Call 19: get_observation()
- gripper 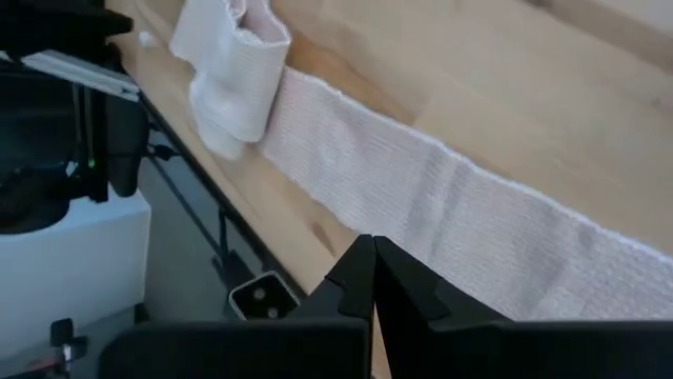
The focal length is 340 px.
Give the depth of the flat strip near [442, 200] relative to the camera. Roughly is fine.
The camera is 0.18 m from the flat strip near [442, 200].
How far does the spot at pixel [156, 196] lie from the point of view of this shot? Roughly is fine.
That's 2.55 m.
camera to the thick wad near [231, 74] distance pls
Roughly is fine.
The camera is 0.24 m from the thick wad near [231, 74].
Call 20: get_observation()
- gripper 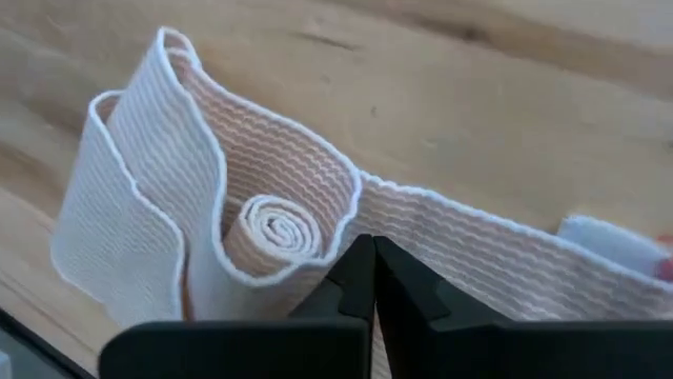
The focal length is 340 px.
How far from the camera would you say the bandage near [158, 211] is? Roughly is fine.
The bandage near [158, 211] sits about 0.12 m away.
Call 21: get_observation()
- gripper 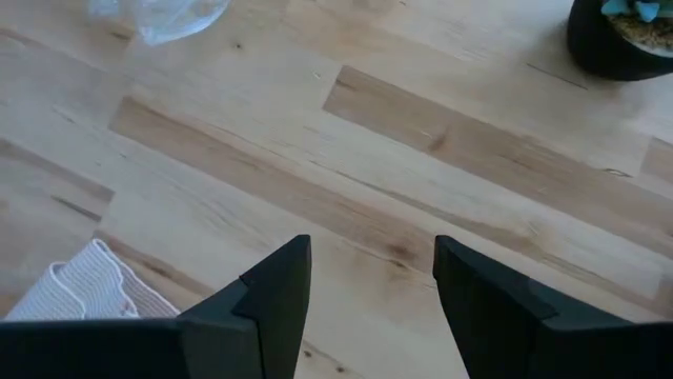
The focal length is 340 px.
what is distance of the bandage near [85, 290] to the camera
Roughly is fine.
Estimated at 0.27 m.
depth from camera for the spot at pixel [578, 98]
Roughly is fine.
Its depth is about 0.28 m.
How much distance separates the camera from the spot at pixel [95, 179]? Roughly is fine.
Roughly 0.28 m from the viewpoint.
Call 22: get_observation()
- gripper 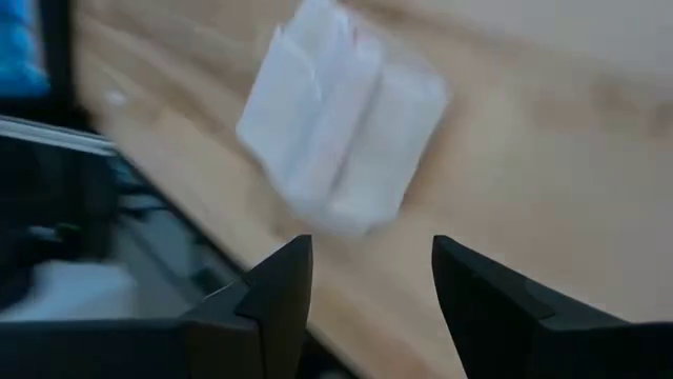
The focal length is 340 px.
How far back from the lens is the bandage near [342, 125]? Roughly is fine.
That's 0.17 m.
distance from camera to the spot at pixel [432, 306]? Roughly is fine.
I'd say 0.21 m.
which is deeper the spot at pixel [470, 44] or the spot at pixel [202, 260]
The spot at pixel [202, 260] is further.
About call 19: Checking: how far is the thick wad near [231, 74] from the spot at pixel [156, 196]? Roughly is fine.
I'd say 2.66 m.
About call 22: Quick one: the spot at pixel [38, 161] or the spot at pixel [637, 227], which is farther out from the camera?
The more distant is the spot at pixel [38, 161].
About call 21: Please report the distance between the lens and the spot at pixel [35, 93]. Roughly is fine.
Close to 0.29 m.
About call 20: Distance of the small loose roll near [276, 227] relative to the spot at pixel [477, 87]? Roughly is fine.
~0.07 m
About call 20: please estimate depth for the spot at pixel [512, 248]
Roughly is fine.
Maybe 0.09 m.
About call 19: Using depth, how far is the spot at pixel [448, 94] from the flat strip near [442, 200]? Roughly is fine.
~0.05 m
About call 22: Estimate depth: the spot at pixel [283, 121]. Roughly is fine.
Its depth is about 0.24 m.
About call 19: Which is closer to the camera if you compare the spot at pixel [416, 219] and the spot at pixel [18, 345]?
The closer one is the spot at pixel [416, 219].
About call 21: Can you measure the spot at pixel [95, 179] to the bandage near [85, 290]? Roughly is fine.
Straight line: 0.09 m.
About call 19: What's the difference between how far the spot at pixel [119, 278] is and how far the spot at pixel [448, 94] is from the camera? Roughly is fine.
Approximately 2.78 m.
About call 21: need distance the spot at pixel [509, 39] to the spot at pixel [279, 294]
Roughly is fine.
roughly 0.30 m
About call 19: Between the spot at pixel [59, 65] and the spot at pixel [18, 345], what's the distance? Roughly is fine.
About 3.45 m, straight-line.
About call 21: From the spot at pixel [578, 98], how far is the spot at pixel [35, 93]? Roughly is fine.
0.46 m or so.
